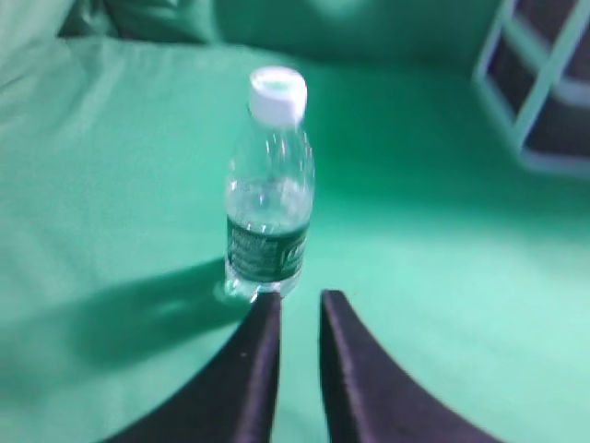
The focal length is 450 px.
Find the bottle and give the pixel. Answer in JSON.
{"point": [269, 194]}
